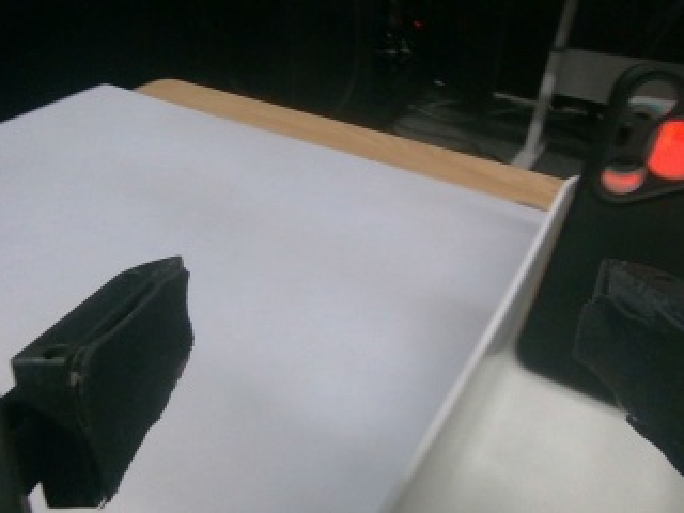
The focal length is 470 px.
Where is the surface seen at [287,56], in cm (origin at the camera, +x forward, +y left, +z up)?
(152.5, 17.9, 65.9)

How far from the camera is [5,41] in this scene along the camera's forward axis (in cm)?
102.1

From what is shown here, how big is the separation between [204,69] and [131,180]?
1299 mm

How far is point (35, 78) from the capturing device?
1.104 m

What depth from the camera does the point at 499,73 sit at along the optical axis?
160.1cm

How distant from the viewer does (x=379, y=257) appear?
13.46 inches

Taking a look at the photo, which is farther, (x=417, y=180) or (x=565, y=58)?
(x=565, y=58)

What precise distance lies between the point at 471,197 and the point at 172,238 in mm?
250

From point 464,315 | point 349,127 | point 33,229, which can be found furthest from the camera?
point 349,127

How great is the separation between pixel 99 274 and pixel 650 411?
33.8cm

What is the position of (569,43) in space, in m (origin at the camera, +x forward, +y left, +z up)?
(1.485, -0.732, 0.683)

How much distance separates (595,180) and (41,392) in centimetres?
24.2

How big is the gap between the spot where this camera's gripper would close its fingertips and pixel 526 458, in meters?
0.167

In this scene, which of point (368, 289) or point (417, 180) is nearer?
point (368, 289)

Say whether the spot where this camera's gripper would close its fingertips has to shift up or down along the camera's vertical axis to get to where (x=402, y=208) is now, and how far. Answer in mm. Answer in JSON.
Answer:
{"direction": "up", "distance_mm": 47}

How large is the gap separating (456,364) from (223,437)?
135mm

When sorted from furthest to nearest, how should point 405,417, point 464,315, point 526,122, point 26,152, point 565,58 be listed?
point 526,122 → point 565,58 → point 26,152 → point 464,315 → point 405,417

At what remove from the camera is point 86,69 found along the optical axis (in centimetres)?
122.6

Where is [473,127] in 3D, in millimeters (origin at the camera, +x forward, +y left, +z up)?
(1925, -545, 536)

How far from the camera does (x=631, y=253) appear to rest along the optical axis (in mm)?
227

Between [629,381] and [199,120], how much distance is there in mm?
521

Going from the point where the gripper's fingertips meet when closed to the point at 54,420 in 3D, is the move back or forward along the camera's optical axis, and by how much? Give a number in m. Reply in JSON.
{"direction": "back", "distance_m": 0.051}

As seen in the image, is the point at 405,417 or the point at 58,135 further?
the point at 58,135

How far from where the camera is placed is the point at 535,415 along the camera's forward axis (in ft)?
0.796

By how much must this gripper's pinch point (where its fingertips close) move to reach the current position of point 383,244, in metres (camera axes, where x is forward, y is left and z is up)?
(0.241, -0.024, 0.015)

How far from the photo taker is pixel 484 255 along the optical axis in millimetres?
345

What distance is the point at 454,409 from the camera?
15.3cm
